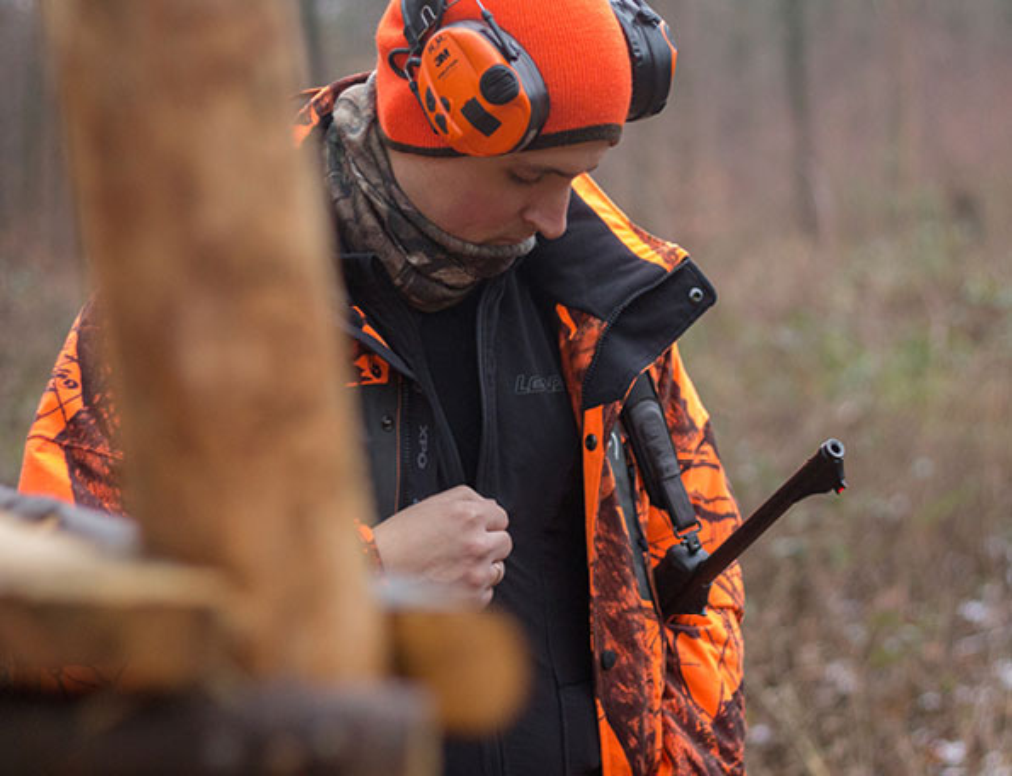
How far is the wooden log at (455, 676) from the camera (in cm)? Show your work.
Edge pixels: (393, 669), (530, 669)
True size ~ 4.8 cm
Size in the image = 530 - 393 = 137 px
Focal length ~ 2940 px
Distance = focal length * true size / size in the image = 2940 * 4.8 / 137 = 103.0 cm
